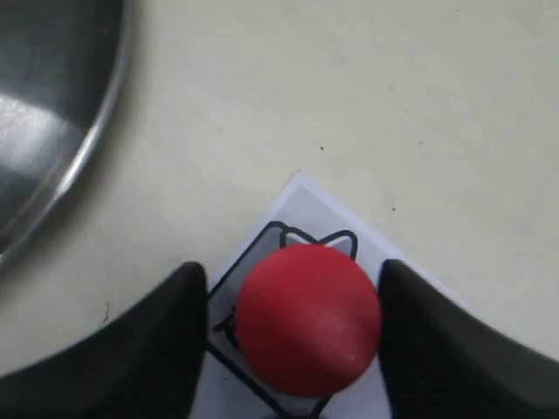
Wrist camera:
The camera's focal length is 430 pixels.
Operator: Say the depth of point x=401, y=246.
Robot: 160 millimeters
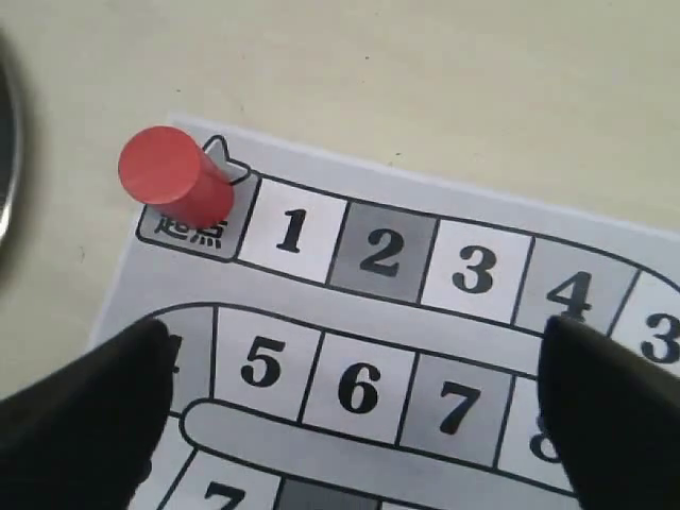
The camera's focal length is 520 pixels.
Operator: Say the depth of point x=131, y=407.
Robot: 100 millimeters
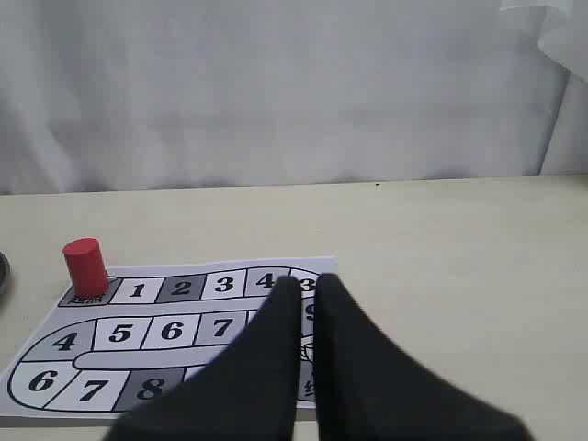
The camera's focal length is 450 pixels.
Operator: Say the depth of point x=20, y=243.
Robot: 593 millimeters
